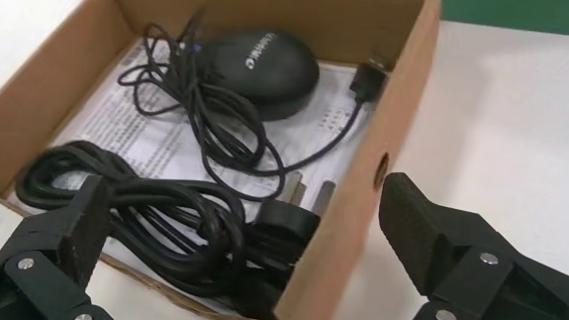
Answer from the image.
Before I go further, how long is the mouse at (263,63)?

I make the mouse at (263,63) about 66 millimeters.

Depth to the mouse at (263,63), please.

239 millimeters or so.

